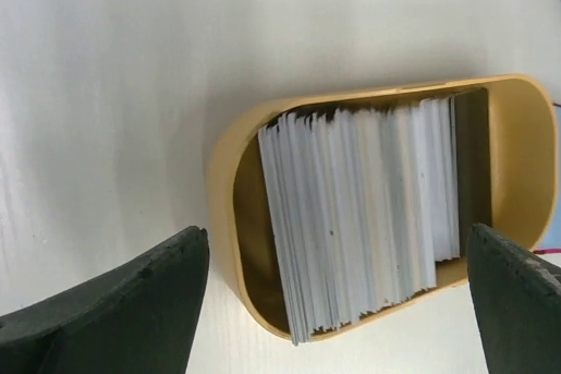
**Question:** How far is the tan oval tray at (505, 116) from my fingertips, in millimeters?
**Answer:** Roughly 169mm.

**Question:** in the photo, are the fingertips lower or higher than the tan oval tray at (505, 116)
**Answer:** Lower.

